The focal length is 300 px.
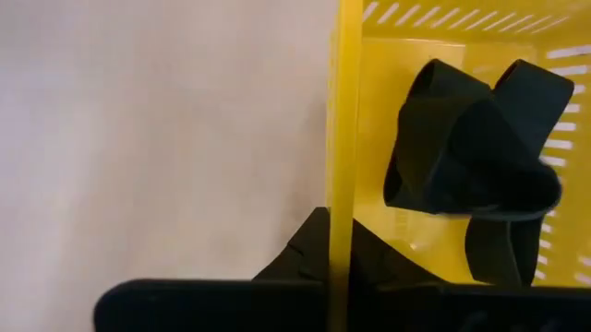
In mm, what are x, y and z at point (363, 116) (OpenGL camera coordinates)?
(34, 27, -158)

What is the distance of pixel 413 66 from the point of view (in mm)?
160

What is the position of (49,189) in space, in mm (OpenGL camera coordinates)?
(-171, -15, -203)

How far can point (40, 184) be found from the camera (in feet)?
0.663

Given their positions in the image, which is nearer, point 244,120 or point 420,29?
point 420,29

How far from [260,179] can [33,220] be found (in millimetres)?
160

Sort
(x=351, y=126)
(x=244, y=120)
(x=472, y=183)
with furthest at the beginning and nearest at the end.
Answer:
(x=244, y=120)
(x=472, y=183)
(x=351, y=126)

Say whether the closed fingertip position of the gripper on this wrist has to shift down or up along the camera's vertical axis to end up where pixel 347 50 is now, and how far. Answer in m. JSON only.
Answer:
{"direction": "up", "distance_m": 0.045}

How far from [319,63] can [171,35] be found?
99 millimetres

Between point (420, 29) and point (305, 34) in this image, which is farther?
point (305, 34)

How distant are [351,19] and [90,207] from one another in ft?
0.709

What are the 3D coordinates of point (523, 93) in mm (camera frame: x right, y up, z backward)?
(108, 36, -142)

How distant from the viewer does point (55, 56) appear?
0.639ft

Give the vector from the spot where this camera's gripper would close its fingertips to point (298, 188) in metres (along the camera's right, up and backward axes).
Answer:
(-0.010, 0.005, -0.096)

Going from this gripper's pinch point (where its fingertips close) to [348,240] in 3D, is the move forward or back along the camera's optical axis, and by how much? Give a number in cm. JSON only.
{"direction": "back", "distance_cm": 3.8}

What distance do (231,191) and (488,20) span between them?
0.581ft

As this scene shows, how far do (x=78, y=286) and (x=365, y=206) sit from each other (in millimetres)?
208

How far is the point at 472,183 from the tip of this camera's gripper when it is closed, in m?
0.076

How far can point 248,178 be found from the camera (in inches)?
8.03

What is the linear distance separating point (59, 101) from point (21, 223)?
0.291ft

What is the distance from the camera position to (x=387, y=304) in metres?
0.052

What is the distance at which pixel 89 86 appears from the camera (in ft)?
0.646

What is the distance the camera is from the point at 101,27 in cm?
19.4

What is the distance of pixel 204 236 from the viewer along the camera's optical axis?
207 mm

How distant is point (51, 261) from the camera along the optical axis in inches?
8.15

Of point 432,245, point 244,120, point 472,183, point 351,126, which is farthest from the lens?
point 244,120
